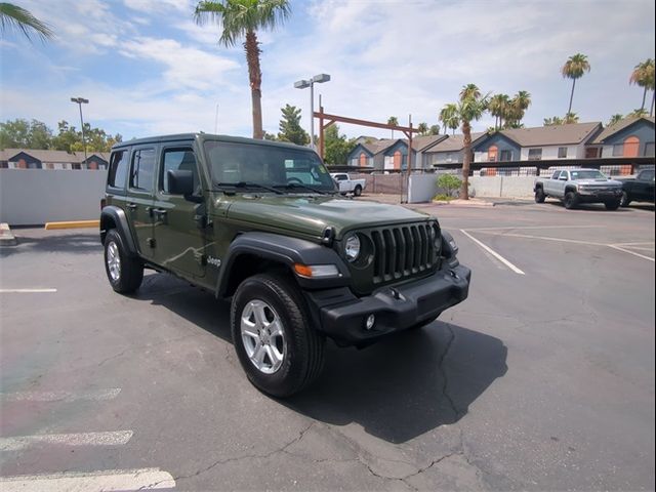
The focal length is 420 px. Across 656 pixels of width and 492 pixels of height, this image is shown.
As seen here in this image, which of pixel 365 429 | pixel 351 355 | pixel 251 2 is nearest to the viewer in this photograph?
pixel 365 429

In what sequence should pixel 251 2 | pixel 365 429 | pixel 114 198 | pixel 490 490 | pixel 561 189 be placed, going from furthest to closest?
pixel 561 189 → pixel 251 2 → pixel 114 198 → pixel 365 429 → pixel 490 490

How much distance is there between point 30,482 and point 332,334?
1927 millimetres

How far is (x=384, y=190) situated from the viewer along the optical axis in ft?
112

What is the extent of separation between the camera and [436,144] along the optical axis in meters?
54.0

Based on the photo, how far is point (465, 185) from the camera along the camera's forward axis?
26031 millimetres

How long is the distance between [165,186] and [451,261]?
320 centimetres

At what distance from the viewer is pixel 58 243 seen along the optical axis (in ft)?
33.8

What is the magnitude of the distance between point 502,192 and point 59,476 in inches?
1130

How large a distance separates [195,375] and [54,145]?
8132 cm

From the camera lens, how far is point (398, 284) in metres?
3.29

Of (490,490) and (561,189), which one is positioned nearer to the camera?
(490,490)

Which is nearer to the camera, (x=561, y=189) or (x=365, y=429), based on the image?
(x=365, y=429)

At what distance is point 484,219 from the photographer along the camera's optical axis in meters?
15.0

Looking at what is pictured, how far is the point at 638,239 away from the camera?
4.09 feet

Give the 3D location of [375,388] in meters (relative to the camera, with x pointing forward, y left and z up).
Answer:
(3.33, -0.38, -1.15)

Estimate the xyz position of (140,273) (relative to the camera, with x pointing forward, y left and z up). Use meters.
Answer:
(5.71, 2.57, -0.37)

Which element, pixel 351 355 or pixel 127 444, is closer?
pixel 127 444

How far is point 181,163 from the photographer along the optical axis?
4367mm

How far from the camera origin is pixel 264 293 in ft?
10.2

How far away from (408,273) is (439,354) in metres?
1.04

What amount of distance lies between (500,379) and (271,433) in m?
1.94

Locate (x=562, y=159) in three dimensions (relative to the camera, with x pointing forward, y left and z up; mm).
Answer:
(30328, -17108, 6326)
